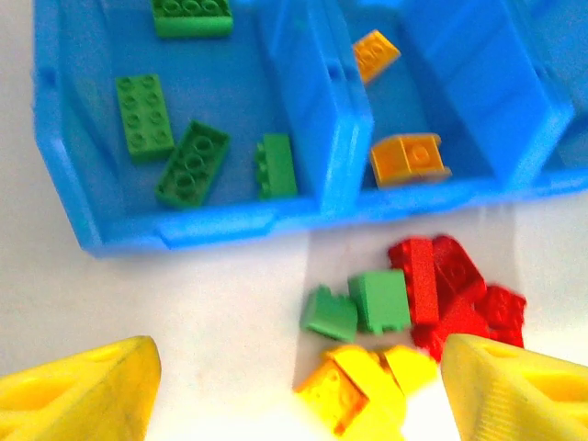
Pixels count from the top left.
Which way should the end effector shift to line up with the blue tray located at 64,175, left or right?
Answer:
left
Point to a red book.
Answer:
I don't see the red book anywhere in the frame.
